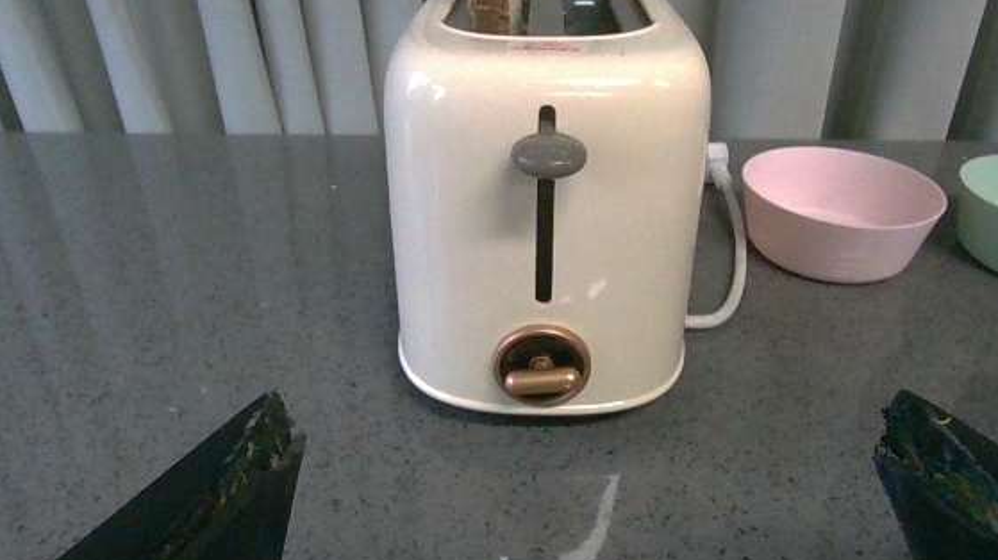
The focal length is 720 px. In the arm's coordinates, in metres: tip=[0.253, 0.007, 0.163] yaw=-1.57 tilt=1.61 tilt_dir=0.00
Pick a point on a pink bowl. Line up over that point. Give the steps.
Pink bowl: at (827, 197)
Where the gripper would land: below the picture
Gap right in the picture ≈ 0.212 m
Gap up in the picture ≈ 0.368 m
Picture right, in the arm's axes = (cos(yaw), sin(yaw)) = (cos(-1.57), sin(-1.57)) = (0.001, -1.000)
Picture up, in the arm's axes = (-sin(yaw), cos(yaw)) = (1.000, 0.001)
Move = gap right × picture right + gap up × picture up = 0.212 × (0.001, -1.000) + 0.368 × (1.000, 0.001) = (0.368, -0.212) m
Goal = tip + move = (0.253, 0.007) + (0.368, -0.212) = (0.621, -0.205) m
Distance to move = √(0.368² + (-0.212)²) = 0.425 m
Lined up before the move (within 0.02 m)? 0.425 ≥ 0.02, so no
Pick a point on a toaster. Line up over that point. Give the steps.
Toaster: at (545, 148)
Where the gripper would land: below the picture
Gap right in the picture ≈ 0.003 m
Gap up in the picture ≈ 0.141 m
Picture right, in the arm's axes = (cos(yaw), sin(yaw)) = (cos(-1.57), sin(-1.57)) = (0.001, -1.000)
Picture up, in the arm's axes = (-sin(yaw), cos(yaw)) = (1.000, 0.001)
Move = gap right × picture right + gap up × picture up = 0.003 × (0.001, -1.000) + 0.141 × (1.000, 0.001) = (0.141, -0.003) m
Goal = tip + move = (0.253, 0.007) + (0.141, -0.003) = (0.394, 0.004) m
Distance to move = √(0.141² + (-0.003)²) = 0.141 m
Lined up before the move (within 0.02 m)? 0.141 ≥ 0.02, so no
